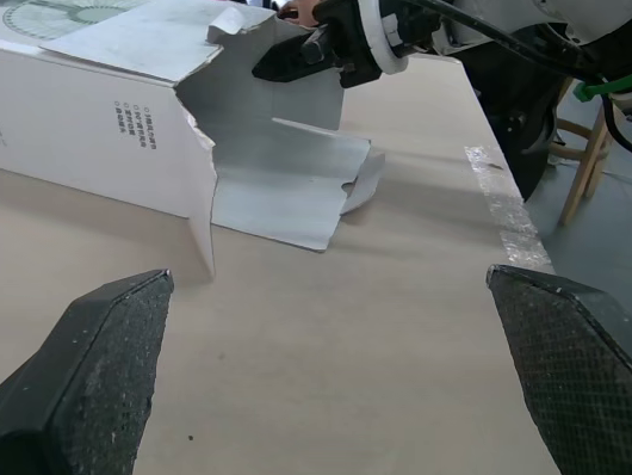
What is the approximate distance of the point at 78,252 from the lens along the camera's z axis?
0.795 ft

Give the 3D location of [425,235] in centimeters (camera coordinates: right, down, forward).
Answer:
(6.8, -0.1, 29.5)

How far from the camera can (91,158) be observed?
26.9 centimetres

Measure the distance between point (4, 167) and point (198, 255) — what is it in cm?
14.9

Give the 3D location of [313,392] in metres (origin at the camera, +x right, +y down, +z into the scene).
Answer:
(-0.001, 0.064, 0.191)

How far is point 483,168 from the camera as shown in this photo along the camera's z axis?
0.381 meters

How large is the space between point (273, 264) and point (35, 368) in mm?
195

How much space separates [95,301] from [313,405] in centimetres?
13.1

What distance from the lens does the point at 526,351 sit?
0.286 ft

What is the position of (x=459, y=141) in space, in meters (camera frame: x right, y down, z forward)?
(0.126, -0.085, 0.417)

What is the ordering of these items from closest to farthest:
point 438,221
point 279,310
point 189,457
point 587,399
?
point 587,399
point 189,457
point 279,310
point 438,221

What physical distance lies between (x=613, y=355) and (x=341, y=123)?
36.7cm

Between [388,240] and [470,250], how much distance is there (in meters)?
0.052

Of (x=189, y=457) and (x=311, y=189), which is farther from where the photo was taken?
(x=311, y=189)

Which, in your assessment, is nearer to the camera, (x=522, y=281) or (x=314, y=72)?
(x=522, y=281)

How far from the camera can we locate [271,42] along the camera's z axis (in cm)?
33.4

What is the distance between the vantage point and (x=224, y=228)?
0.275 metres

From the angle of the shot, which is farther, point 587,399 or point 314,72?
point 314,72

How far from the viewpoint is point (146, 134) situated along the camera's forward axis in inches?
9.90

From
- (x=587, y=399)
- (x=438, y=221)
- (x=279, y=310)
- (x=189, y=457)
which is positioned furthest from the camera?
(x=438, y=221)

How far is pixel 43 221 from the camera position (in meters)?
0.260

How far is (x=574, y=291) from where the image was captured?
75 mm

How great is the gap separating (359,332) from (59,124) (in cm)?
20.2
